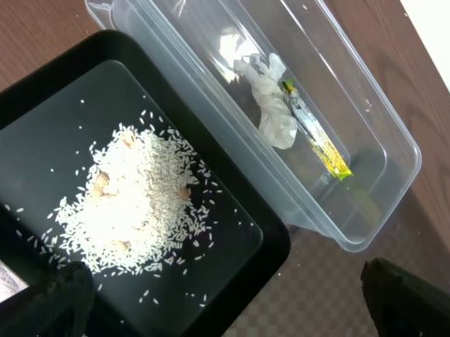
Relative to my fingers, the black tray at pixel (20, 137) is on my left.
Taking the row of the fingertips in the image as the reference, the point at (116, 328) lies below it.
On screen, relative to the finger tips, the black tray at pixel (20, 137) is higher.
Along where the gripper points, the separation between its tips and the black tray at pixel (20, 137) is 0.171 m.
